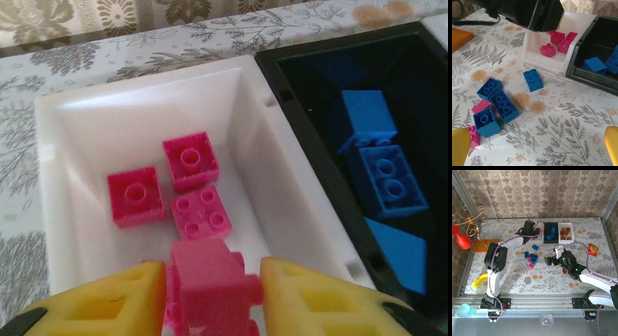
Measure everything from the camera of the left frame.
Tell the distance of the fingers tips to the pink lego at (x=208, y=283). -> I estimate 2 cm.
